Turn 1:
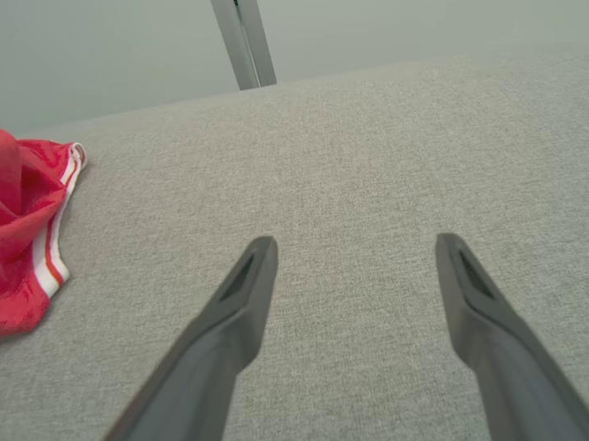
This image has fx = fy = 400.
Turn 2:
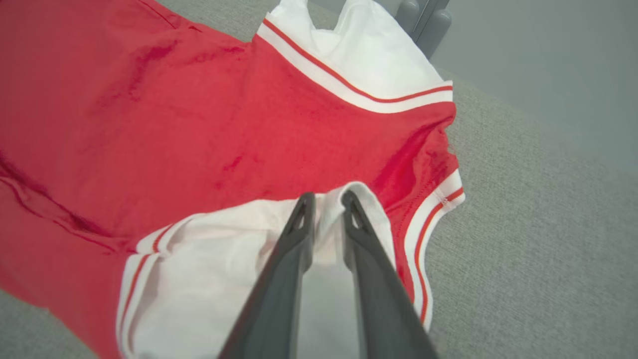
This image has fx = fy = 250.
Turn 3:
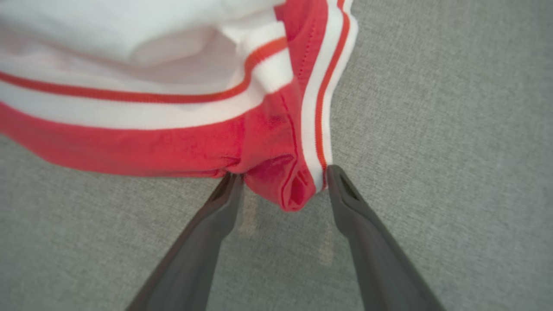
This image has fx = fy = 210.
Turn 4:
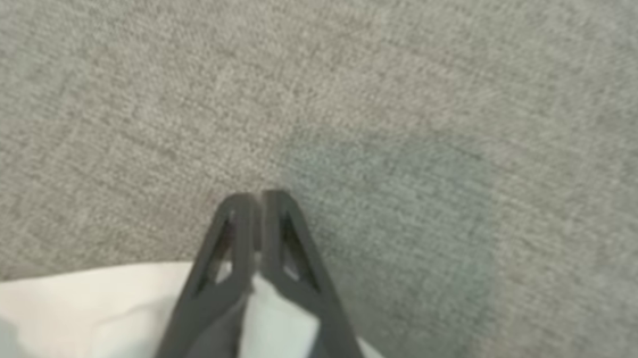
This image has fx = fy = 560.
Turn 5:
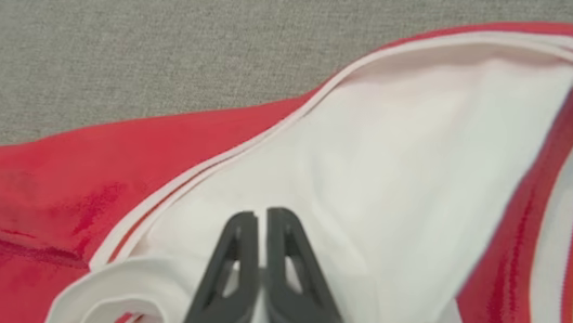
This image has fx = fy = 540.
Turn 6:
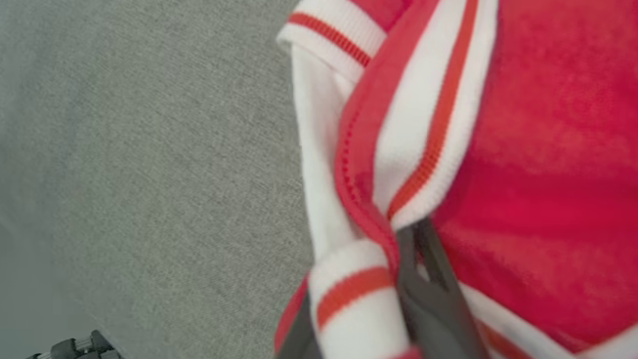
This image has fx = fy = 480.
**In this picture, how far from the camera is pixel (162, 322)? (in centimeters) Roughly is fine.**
approximately 21 cm

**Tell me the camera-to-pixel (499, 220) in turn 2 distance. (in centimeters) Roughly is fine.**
approximately 16 cm

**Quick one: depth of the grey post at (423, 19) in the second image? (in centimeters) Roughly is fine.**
approximately 41 cm

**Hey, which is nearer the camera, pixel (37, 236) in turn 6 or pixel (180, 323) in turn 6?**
pixel (180, 323) in turn 6

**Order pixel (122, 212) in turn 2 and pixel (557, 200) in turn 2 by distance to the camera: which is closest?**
pixel (122, 212) in turn 2

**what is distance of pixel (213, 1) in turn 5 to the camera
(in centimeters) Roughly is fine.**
approximately 25 cm

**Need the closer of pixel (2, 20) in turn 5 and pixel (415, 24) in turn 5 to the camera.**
pixel (415, 24) in turn 5

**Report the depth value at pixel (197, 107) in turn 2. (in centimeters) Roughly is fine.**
approximately 17 cm

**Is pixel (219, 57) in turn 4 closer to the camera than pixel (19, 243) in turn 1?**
yes

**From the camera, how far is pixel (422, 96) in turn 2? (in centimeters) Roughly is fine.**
approximately 18 cm

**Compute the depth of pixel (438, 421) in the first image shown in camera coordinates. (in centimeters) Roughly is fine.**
approximately 14 cm

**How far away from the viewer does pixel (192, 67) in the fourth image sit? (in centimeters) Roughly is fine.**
approximately 9 cm

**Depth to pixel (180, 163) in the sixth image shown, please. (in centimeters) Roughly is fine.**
approximately 21 cm

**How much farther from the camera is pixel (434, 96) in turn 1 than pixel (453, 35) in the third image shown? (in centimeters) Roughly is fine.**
21 cm

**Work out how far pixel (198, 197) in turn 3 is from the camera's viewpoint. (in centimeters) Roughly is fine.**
approximately 10 cm

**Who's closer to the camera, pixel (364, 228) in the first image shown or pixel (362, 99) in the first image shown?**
pixel (364, 228) in the first image shown

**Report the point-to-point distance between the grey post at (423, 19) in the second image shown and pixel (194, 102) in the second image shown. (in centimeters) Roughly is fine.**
approximately 43 cm

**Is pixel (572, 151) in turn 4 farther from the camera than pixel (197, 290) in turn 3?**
yes

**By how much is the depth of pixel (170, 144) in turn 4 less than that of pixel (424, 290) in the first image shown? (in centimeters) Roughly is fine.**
9 cm

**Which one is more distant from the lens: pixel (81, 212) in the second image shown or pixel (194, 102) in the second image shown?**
pixel (194, 102) in the second image shown

